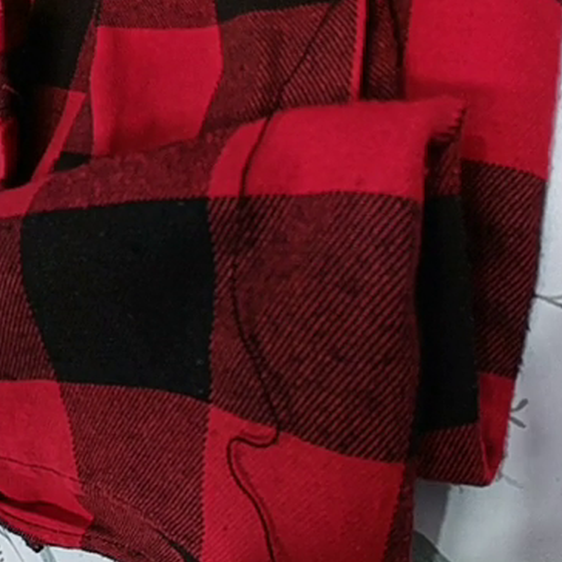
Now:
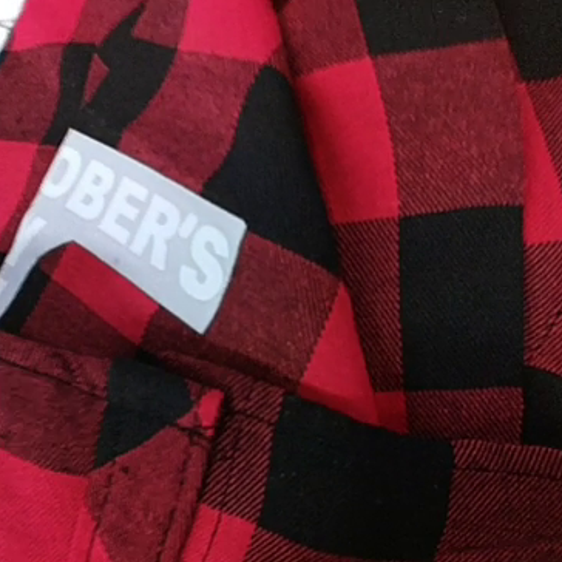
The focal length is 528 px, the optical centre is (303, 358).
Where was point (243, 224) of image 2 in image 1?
out of view
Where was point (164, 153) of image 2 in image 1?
out of view
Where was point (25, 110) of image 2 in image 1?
out of view
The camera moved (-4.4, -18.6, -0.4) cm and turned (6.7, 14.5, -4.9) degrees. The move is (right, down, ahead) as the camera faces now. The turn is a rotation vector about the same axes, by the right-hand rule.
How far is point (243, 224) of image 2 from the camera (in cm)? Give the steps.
In image 1: out of view, so can't triangulate
Depth by eye ≈ 10.7 cm
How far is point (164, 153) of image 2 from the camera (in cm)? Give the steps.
In image 1: out of view, so can't triangulate
Depth by eye ≈ 12.0 cm
